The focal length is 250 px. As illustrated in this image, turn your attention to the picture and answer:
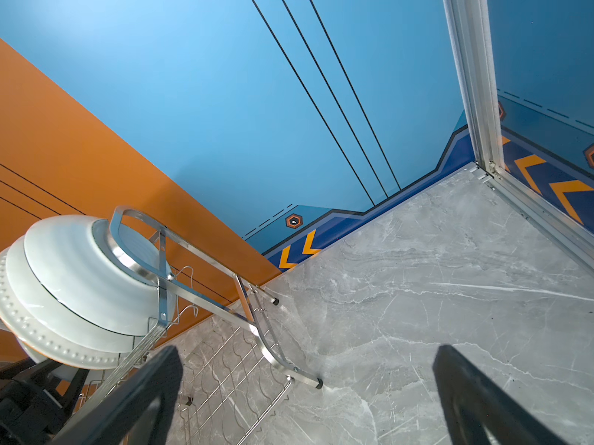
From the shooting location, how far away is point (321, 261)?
2.151 ft

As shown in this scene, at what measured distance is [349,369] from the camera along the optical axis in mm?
462

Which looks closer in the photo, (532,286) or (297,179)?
(532,286)

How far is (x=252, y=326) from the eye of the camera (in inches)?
17.51

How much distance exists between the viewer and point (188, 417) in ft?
2.067

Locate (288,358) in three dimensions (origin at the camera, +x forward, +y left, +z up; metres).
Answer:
(0.552, 0.016, -0.276)

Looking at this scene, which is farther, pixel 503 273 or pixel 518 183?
pixel 518 183

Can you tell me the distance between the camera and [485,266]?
417 mm

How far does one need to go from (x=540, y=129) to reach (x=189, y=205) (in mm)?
673

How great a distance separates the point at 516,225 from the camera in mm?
419

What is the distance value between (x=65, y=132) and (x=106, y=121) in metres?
0.075

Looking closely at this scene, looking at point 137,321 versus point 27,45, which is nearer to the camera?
point 137,321

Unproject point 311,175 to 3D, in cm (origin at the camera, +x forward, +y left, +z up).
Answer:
(55.9, -3.4, 10.1)

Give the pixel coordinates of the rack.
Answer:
[210, 270]

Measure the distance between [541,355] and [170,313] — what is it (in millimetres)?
498

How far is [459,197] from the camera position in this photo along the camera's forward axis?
516mm

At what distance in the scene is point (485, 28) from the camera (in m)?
0.370

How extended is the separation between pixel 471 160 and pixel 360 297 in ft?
1.329
